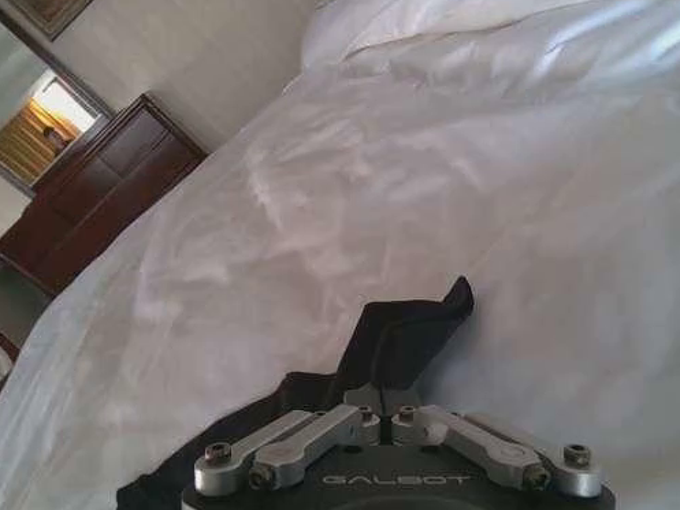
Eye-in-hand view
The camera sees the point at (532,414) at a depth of 0.232 m.
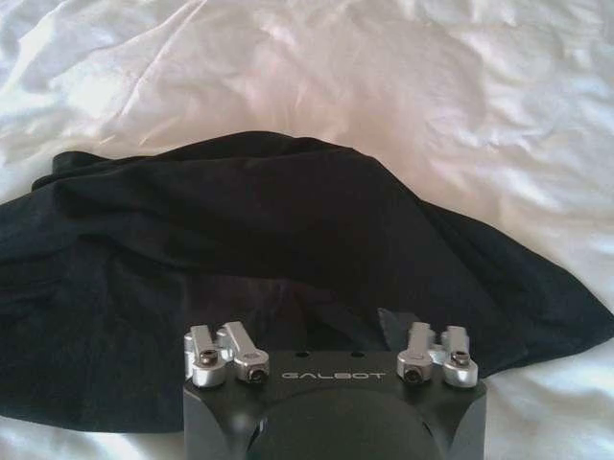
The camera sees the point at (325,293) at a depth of 0.248 m.
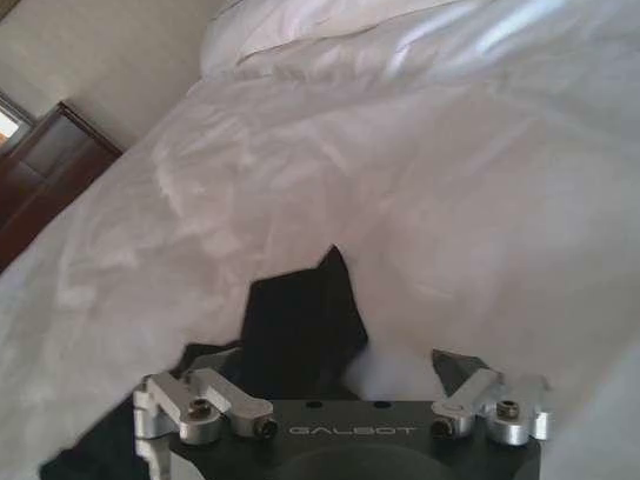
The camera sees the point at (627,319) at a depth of 0.168 m.
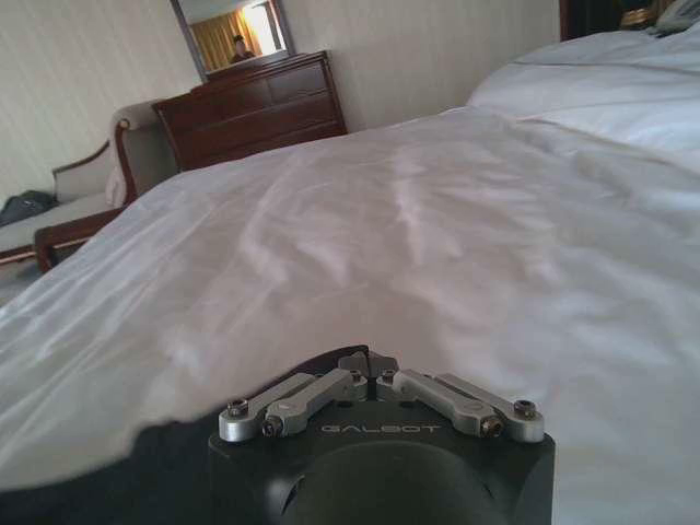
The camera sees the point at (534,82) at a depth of 0.919 m.
